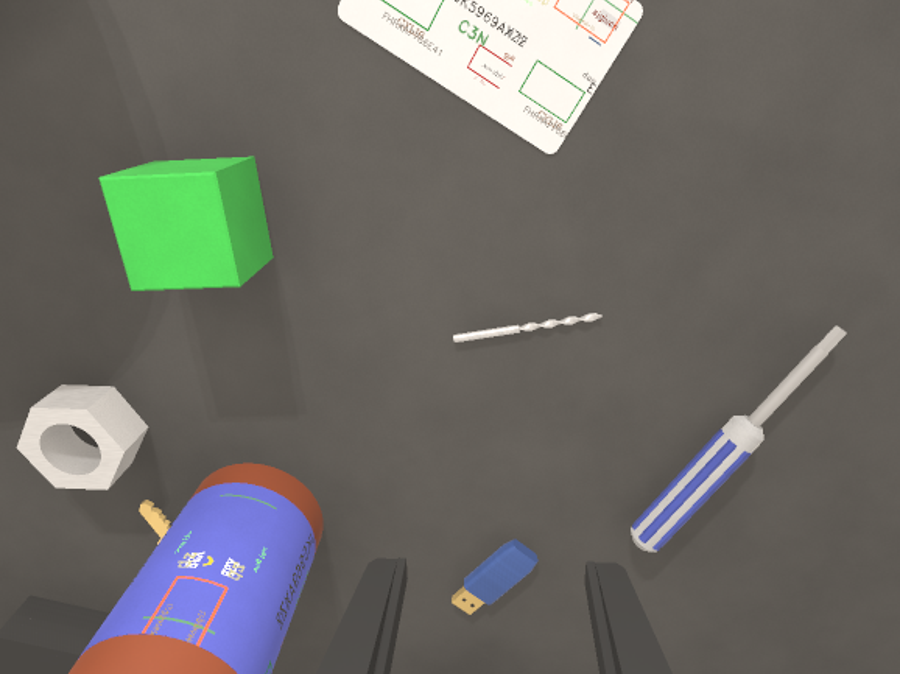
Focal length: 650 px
L/R of the drill bit near column 523, row 327 w.r.t. gripper: right
TCP correction for the plug (centimeters): right by 0, down by 14
jaw tips to the block near column 189, row 223 forward along the gripper's pointing direction (centimeters): 12
TCP correction for the bottle (centimeters): left by 10, down by 9
